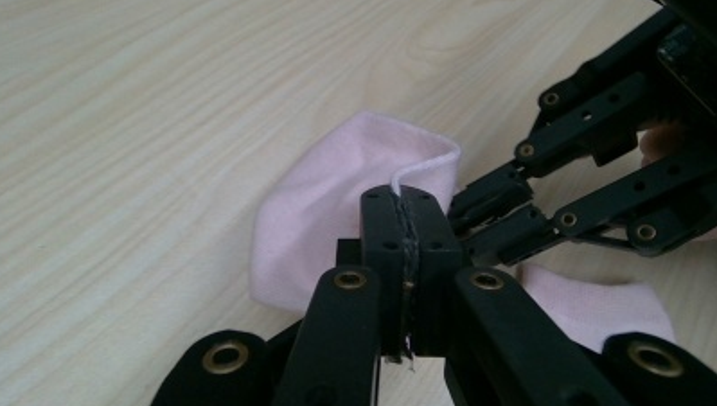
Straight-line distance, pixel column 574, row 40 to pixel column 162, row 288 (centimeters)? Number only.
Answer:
30.5
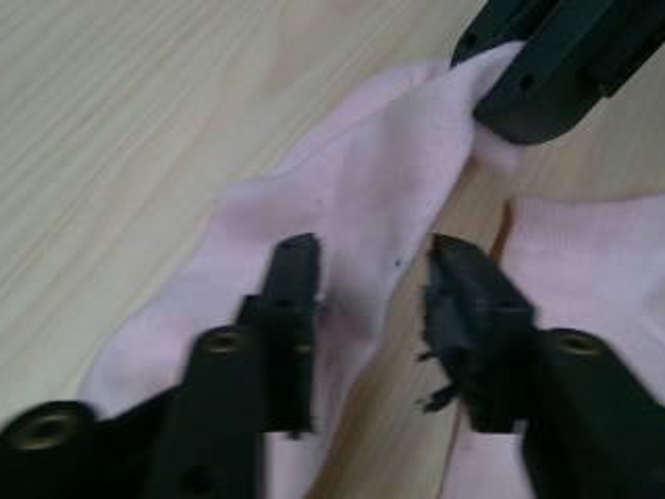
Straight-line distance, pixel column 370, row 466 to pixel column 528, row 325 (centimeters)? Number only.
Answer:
7.3
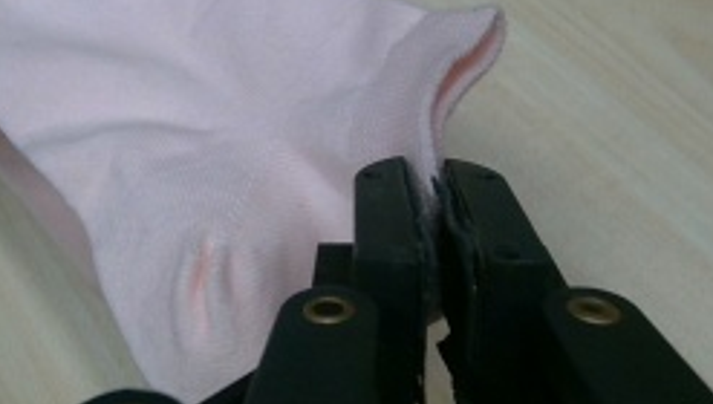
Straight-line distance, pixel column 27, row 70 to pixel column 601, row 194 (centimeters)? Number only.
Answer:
15.7
